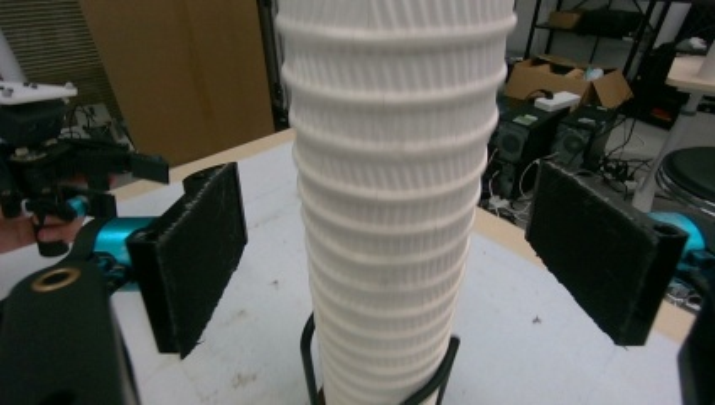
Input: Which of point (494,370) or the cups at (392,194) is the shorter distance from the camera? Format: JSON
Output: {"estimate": "cups at (392,194)"}
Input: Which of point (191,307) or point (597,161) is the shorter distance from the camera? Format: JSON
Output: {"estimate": "point (191,307)"}
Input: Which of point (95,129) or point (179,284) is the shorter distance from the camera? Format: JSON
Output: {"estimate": "point (179,284)"}
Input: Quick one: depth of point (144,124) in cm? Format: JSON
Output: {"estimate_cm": 177.9}
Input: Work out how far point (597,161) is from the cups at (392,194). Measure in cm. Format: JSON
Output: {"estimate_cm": 194.3}
